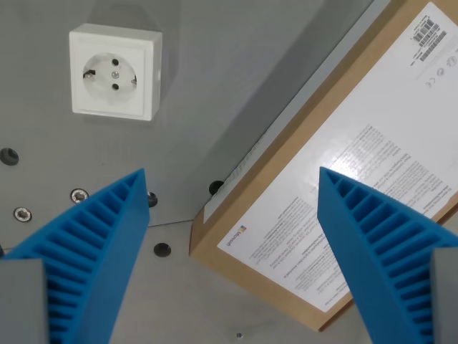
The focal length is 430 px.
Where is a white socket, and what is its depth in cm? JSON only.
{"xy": [115, 61], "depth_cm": 34.0}
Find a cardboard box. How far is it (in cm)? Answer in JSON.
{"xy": [399, 153], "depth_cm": 34.5}
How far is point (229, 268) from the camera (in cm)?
39.1
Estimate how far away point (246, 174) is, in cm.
37.4
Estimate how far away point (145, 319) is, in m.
0.495
